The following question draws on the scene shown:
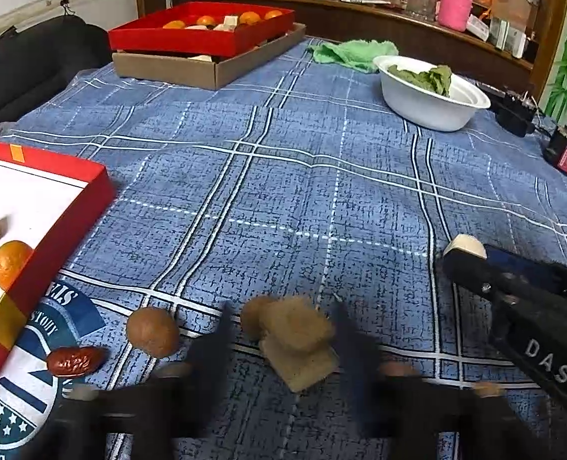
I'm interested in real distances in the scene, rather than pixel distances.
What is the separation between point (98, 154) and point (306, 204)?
0.651 feet

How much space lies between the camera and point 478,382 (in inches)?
4.98

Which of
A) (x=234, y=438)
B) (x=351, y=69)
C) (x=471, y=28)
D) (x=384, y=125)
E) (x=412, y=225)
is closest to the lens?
(x=234, y=438)

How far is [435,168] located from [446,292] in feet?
0.456

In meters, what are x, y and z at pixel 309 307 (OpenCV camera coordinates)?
(0.010, 0.030, 0.118)

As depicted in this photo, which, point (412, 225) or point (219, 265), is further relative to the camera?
point (412, 225)

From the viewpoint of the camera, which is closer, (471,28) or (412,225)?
(412,225)

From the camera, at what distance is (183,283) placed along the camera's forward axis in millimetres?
160

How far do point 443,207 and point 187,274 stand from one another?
193mm

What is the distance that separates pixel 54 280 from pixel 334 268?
0.579ft

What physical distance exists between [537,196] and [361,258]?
0.240 metres

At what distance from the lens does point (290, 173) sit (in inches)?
9.13

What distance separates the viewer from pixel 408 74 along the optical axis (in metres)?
0.304

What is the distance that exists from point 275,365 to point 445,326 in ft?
0.328

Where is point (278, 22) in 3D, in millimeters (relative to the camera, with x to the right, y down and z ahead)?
(-7, -339, 420)

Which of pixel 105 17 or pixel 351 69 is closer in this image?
pixel 351 69

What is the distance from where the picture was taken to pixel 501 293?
0.346ft

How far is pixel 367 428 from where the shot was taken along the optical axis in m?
0.065

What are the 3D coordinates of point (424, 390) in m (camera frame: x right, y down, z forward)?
(0.037, 0.042, 0.067)

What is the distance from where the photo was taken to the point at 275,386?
12.8cm

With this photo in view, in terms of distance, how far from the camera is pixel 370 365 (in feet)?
0.267

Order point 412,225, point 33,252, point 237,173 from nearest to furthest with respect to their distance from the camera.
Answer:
point 33,252
point 412,225
point 237,173

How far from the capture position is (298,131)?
0.913 ft
